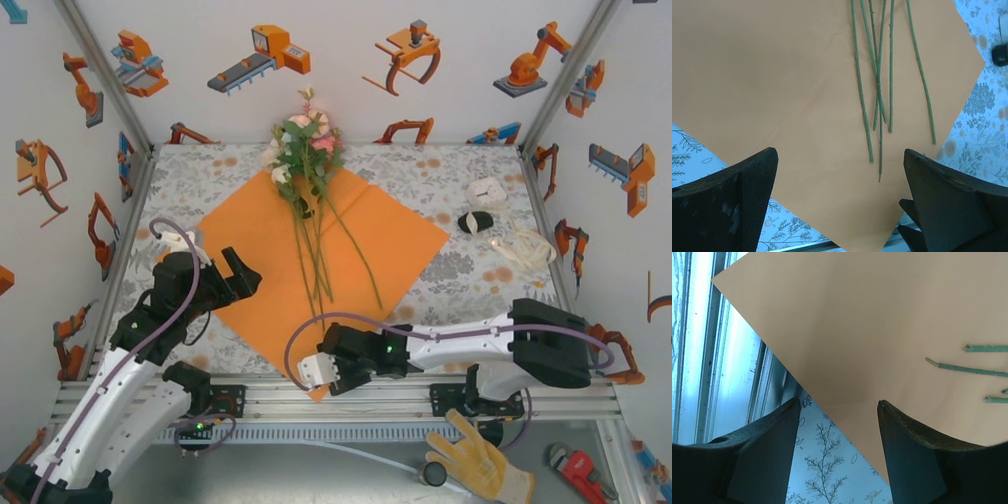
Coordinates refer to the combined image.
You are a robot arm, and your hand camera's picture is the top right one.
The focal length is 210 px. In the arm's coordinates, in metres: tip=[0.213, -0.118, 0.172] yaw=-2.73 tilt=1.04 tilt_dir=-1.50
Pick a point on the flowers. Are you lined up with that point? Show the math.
Flowers: at (878, 89)
Going straight down, the gripper lands at: (785, 148)
Offset right in the picture ≈ 0.159 m
Offset up in the picture ≈ 0.101 m
Picture right, in the arm's axes = (cos(yaw), sin(yaw)) = (cos(-2.73), sin(-2.73)) = (-0.916, -0.400)
Picture up, in the arm's axes = (-sin(yaw), cos(yaw)) = (0.400, -0.916)
Move = offset right × picture right + offset up × picture up = 0.159 × (-0.916, -0.400) + 0.101 × (0.400, -0.916) = (-0.105, -0.156) m
New position = tip + move = (0.213, -0.118) + (-0.105, -0.156) = (0.108, -0.274) m
Distance to move = √((-0.105)² + (-0.156)²) = 0.188 m
Lined up (within 0.02 m)? 0.188 ≥ 0.02, so no
